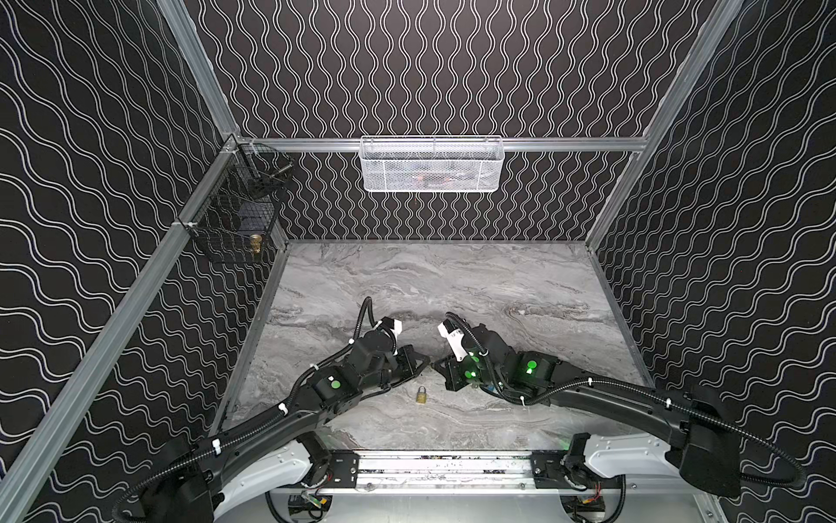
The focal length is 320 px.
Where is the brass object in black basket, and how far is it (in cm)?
(255, 238), 82.4 cm
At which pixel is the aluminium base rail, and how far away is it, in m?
(402, 473), 0.768 m
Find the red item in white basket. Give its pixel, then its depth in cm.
(421, 177), 97.3 cm
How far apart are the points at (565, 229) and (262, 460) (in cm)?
116.6
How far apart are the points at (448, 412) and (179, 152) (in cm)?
89.0
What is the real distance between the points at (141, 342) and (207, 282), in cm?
23.4
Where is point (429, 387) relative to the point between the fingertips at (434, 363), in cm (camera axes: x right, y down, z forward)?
-0.7, 9.7, 11.7
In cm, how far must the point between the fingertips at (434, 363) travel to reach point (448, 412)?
17.4
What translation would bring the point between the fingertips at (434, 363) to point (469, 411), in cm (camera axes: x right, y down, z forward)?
9.5, 14.7, 8.3
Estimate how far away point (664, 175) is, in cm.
89.2
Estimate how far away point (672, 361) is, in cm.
85.7
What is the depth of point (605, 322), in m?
1.01
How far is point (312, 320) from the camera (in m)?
1.01
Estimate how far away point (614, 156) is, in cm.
98.9
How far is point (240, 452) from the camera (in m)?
0.45
